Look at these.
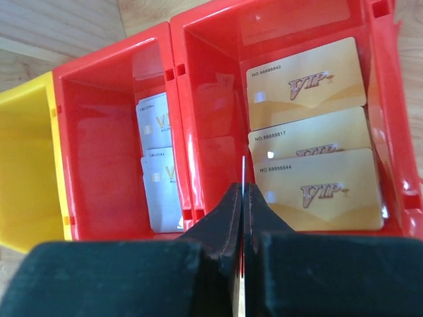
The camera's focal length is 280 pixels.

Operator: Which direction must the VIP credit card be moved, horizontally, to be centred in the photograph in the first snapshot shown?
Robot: left
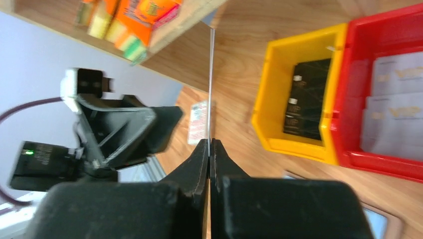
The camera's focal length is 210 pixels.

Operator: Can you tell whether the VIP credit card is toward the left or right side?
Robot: right
